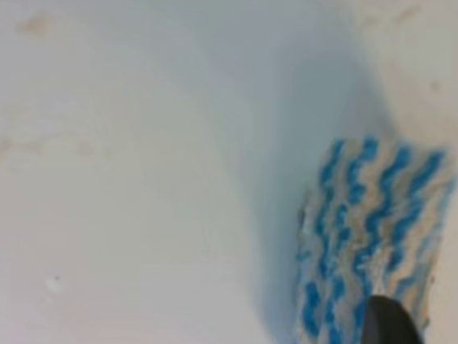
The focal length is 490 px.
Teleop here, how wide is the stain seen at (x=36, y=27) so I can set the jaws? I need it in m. 0.015 m
